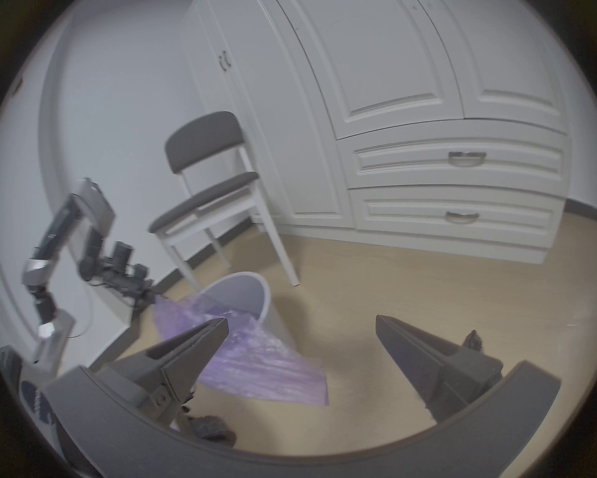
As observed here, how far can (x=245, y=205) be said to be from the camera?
457mm

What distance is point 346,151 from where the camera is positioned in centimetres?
49.8

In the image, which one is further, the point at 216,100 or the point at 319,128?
the point at 216,100

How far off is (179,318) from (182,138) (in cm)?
77.7

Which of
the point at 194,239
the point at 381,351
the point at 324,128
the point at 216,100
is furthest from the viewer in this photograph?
the point at 194,239

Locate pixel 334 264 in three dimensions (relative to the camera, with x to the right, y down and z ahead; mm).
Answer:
(150, 103, 657)

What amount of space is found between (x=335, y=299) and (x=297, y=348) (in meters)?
0.195

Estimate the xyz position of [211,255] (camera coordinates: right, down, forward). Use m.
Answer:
(-0.695, 0.126, 1.191)

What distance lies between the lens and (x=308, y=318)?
478 millimetres

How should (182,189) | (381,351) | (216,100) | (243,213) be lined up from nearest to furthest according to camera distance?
(381,351), (216,100), (182,189), (243,213)

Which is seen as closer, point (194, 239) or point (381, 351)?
point (381, 351)

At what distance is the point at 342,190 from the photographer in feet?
1.989

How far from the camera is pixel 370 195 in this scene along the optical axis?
0.542 metres

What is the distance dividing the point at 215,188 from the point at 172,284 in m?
0.991

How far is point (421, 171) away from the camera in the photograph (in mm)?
384

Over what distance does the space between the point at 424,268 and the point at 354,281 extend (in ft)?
0.829

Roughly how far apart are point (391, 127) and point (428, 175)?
0.178 m

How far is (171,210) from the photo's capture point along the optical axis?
0.388 meters

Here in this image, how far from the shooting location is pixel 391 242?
601 mm

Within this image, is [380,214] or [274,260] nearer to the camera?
[380,214]

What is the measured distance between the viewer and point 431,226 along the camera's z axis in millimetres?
454

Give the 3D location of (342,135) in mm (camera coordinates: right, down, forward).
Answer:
(147, -349, 475)

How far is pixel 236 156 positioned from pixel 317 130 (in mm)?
569
